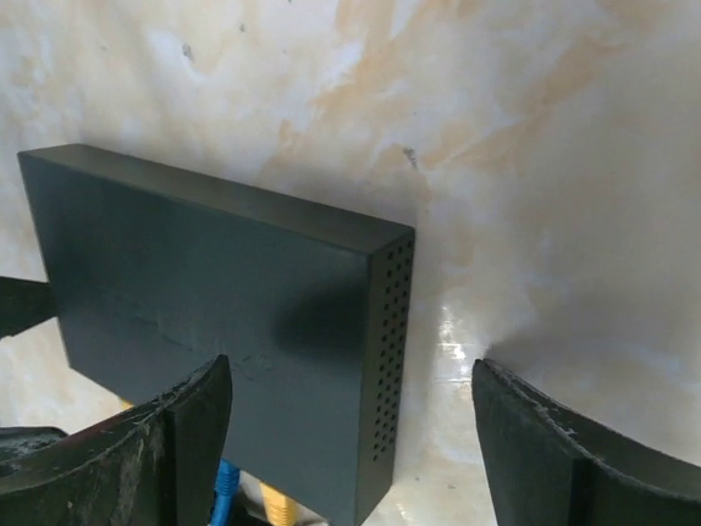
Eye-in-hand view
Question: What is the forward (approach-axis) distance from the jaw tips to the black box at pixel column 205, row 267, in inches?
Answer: Approx. 1.2 inches.

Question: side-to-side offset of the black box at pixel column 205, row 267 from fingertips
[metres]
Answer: Left by 0.045 metres.

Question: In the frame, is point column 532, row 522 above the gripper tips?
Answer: No.

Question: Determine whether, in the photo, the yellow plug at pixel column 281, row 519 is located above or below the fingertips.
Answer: Below.

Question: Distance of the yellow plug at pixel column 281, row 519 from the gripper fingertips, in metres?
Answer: Approx. 0.095 metres.

